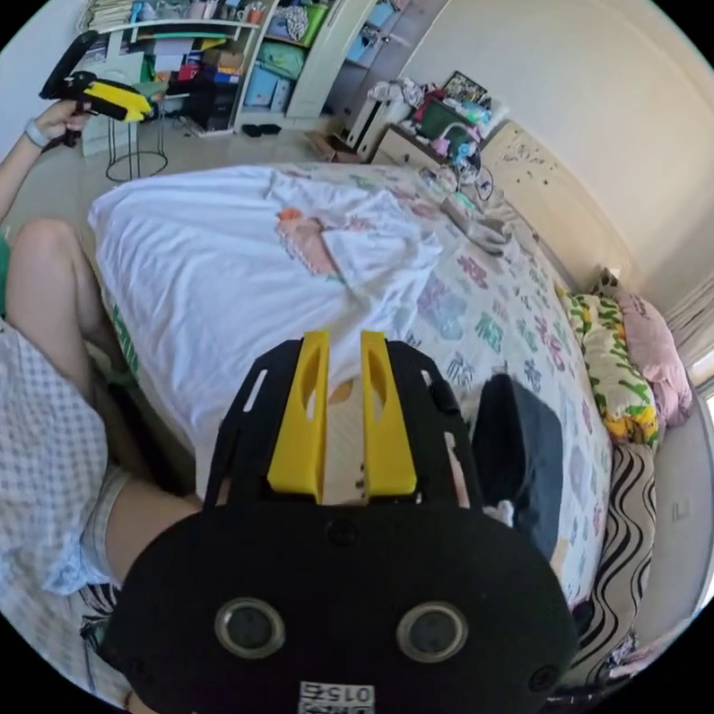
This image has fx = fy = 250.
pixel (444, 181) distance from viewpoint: 1.25 m
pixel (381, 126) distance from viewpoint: 1.55 m
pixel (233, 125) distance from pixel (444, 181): 1.88 m
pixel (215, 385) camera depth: 0.31 m
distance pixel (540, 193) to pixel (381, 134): 1.47 m
